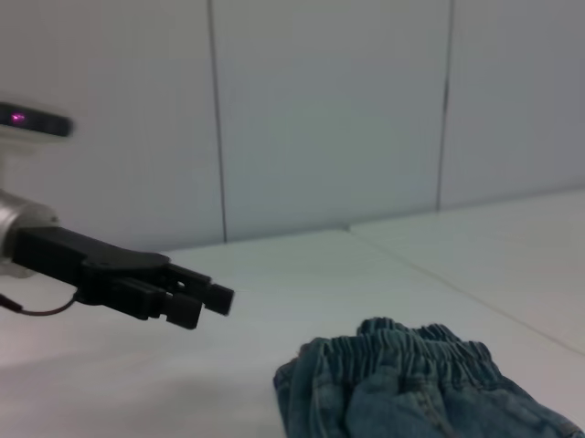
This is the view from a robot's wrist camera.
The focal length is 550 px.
Prompt: Depth estimate for the surface at [513, 86], please. Roughly is fine.
Response: ~94 cm

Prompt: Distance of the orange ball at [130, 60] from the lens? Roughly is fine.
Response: There isn't an orange ball in this view.

Prompt: How far into the scene is the surface at [353, 30], counting from the camera? Roughly is fine.
Response: ~80 cm

Prompt: Locate the waist and estimate the distance from the camera (centimeters).
Response: [411, 342], 39 cm

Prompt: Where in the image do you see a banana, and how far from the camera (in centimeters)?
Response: This photo doesn't show any banana.

